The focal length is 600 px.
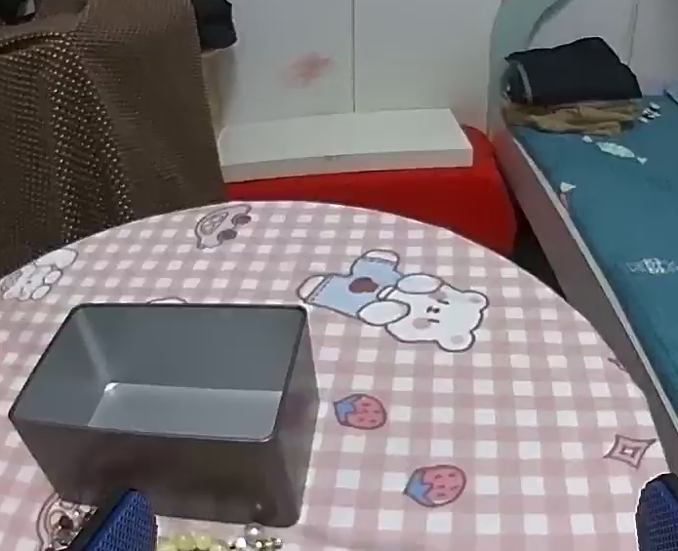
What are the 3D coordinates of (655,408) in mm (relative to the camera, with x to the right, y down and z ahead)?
(444, 182, 752)

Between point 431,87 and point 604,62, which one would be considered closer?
point 604,62

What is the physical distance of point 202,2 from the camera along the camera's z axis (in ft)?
4.283

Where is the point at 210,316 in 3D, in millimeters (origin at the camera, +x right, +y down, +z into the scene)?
(-72, 22, 329)

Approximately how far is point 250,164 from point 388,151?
1.093 feet

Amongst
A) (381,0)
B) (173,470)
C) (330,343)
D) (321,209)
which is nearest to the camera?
(173,470)

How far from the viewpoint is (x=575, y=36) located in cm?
150.7

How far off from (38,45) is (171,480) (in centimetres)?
80.0

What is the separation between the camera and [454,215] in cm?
145.4

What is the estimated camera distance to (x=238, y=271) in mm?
474

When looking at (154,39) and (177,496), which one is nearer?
(177,496)

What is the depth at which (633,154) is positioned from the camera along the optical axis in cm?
127.5

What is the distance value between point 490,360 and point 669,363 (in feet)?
1.741

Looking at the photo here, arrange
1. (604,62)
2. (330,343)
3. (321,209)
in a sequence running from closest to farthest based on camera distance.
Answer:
(330,343) → (321,209) → (604,62)

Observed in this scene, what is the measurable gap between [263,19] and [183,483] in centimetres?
147.7

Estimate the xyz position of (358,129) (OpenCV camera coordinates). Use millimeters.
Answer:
(48, -387, 1562)

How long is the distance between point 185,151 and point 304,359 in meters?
0.988

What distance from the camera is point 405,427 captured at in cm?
33.2

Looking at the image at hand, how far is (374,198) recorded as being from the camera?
142.7cm

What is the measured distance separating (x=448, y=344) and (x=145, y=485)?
8.24 inches

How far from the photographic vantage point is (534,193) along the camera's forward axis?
1301 millimetres

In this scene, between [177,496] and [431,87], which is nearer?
[177,496]

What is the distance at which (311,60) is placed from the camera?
1.581 meters
